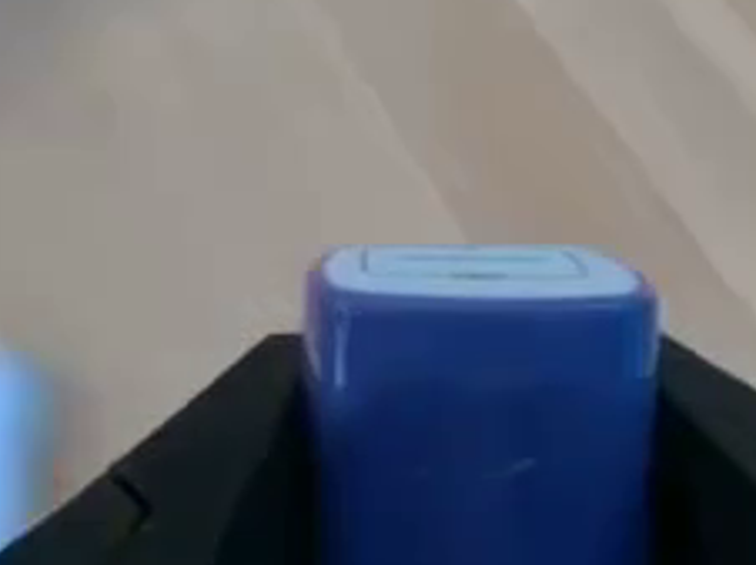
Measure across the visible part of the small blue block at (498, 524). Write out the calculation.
Actual size ≈ 2.7 cm
Edges: (316, 524), (650, 524)
Size in the image = 650 - 316 = 334 px
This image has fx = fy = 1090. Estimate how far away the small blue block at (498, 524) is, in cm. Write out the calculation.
Depth = focal length × actual size / size in the image = 1090 × 2.7 / 334 = 8.8 cm
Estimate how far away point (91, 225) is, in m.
0.315
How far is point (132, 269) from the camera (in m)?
0.307
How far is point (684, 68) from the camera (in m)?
0.290
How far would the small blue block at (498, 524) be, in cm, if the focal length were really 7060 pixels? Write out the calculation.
Depth = focal length × actual size / size in the image = 7060 × 2.7 / 334 = 57.1 cm
